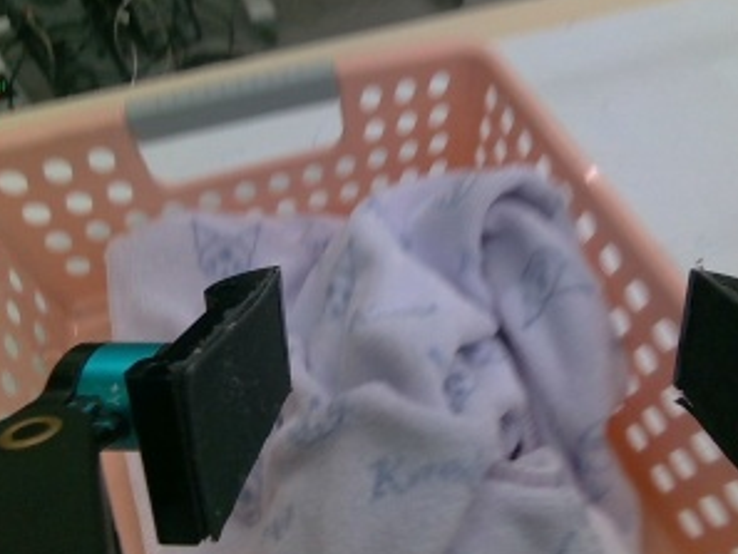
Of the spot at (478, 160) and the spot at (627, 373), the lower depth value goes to the spot at (627, 373).
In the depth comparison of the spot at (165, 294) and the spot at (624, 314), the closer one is the spot at (624, 314).
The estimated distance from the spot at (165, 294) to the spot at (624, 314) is 16.7 centimetres.
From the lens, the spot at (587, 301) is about 16.8 centimetres away.
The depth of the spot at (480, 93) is 22.5 centimetres.
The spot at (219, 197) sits 23.9 centimetres from the camera.
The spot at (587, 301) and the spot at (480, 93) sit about 10.6 centimetres from each other.
